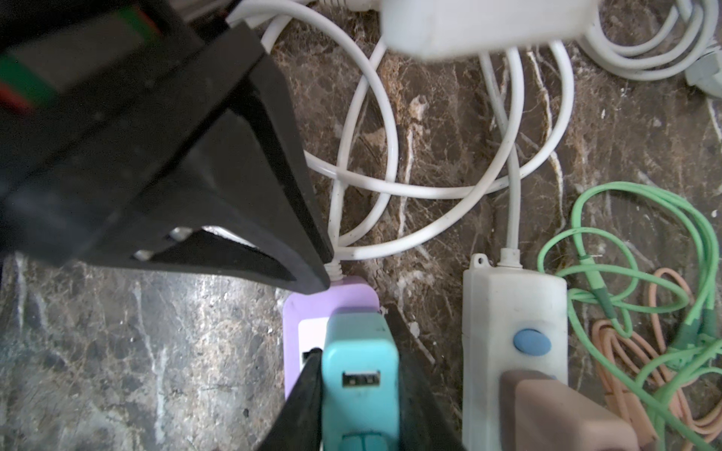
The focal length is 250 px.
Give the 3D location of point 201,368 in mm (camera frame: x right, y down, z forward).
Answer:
(-90, 77, 144)

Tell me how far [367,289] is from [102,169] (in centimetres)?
11.0

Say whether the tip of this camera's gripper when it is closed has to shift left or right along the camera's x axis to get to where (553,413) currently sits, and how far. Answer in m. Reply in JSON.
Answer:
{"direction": "right", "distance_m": 0.080}

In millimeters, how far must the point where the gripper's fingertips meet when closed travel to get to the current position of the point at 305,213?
58

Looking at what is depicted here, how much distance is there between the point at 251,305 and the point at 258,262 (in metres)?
0.062

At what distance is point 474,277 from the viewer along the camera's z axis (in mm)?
155

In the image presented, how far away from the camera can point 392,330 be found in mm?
160

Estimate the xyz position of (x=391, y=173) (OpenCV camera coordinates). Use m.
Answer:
(0.020, -0.030, 0.162)

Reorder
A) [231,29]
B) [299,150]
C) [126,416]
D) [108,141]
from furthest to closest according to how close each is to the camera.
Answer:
[126,416]
[299,150]
[231,29]
[108,141]

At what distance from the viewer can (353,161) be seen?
0.165 metres

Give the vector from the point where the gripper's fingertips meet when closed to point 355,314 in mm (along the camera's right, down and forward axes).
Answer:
(-1, -13, 18)

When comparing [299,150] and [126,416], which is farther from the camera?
[126,416]

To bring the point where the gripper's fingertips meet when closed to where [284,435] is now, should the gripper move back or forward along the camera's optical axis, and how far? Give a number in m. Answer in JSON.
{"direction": "back", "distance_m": 0.035}

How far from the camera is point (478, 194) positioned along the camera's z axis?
0.151 m

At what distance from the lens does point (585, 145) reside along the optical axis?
19.2 centimetres

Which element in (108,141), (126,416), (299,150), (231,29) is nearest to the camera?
(108,141)

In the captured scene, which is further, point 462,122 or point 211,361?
point 462,122

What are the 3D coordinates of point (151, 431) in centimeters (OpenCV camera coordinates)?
(-11.5, 10.7, 13.8)

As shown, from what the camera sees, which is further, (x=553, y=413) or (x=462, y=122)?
(x=462, y=122)

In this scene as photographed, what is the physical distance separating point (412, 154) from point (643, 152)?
0.190 metres

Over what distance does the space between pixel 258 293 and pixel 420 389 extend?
110 mm

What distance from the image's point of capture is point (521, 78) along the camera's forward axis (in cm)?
16.5

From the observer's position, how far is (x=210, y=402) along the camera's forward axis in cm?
14.3

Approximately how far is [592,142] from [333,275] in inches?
8.54

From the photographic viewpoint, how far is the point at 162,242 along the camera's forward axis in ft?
0.223

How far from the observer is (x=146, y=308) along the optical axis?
142 millimetres

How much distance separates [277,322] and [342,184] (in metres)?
0.086
